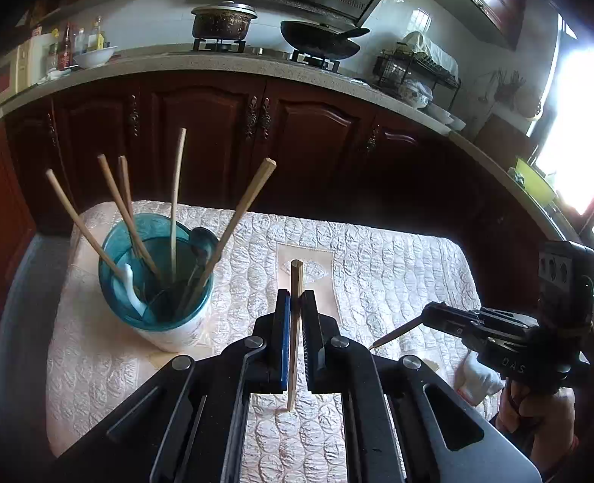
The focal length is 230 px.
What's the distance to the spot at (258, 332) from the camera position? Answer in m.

0.092 meters.

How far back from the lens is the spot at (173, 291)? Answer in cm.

21.9 centimeters.

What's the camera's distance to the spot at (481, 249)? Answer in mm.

671 millimeters.

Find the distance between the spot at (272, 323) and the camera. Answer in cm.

9.5 centimeters.

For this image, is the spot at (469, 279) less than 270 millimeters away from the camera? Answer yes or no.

No.

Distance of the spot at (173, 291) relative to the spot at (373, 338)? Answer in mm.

304 millimeters.

